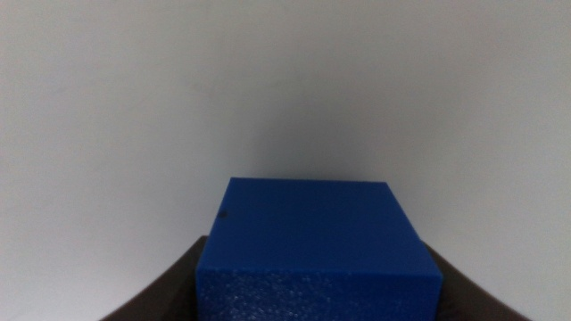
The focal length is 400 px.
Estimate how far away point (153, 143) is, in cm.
14.1
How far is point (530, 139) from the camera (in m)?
0.143
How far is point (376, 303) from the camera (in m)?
0.091
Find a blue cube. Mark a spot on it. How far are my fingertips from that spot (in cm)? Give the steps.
Where the fingertips would meet: pixel (304, 271), depth ≈ 11.9 cm
Blue cube: pixel (316, 255), depth ≈ 9.3 cm
Forward = object depth − fingertip depth = 9.3 − 11.9 = -2.6 cm
Right of the fingertips ≈ 0.1 cm
Down from the fingertips ≈ -1.1 cm
Total distance = √(forward² + right² + down²) = √((-2.6)² + 0.1² + (-1.1)²) = 2.8 cm
